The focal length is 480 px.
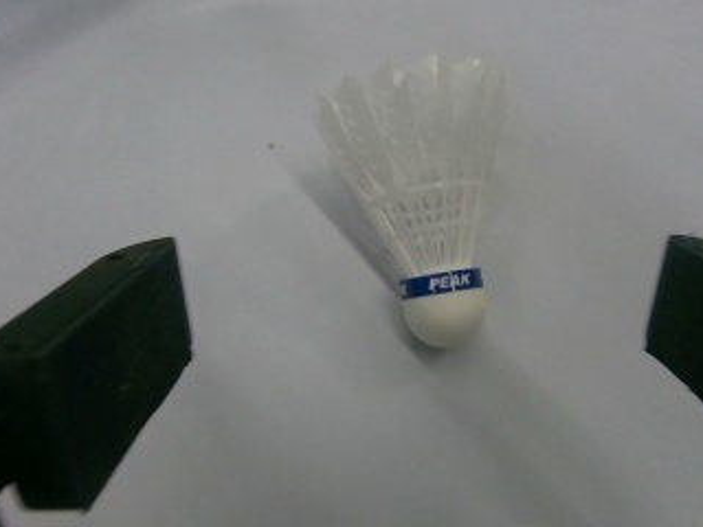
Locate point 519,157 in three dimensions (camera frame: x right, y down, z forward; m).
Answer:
(0.065, -0.041, 0.181)

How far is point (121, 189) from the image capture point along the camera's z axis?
0.19 meters

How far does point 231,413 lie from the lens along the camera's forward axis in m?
0.16

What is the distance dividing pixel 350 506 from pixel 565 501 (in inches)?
2.55

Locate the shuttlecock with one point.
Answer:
(436, 207)

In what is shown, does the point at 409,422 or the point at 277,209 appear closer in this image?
the point at 409,422

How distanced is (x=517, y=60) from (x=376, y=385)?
146 millimetres

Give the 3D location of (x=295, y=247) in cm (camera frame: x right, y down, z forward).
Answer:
(-2.0, -0.6, 17.4)

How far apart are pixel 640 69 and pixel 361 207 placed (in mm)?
134

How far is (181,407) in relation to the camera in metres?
0.16

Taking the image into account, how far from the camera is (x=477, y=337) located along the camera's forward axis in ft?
0.52

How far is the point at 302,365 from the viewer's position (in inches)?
6.27

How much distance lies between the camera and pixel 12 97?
206 mm

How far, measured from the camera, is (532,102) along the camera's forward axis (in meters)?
0.19

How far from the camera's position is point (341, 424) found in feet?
0.50

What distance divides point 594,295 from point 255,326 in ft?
0.38

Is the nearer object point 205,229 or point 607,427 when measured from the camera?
point 607,427

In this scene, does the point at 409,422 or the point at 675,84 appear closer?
the point at 409,422
